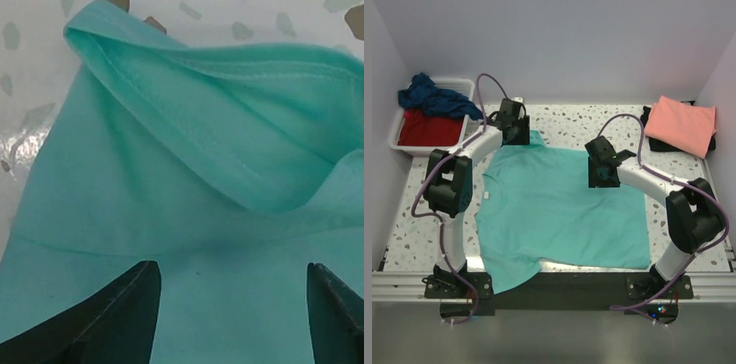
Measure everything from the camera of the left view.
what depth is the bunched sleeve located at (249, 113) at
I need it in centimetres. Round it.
20 cm.

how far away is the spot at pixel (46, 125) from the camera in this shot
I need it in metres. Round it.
0.21 m.

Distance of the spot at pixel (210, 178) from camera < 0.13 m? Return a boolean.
False

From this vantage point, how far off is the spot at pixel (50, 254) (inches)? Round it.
8 in.

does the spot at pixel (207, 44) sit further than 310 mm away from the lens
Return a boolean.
False

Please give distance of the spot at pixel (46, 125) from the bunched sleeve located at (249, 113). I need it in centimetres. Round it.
9 cm.

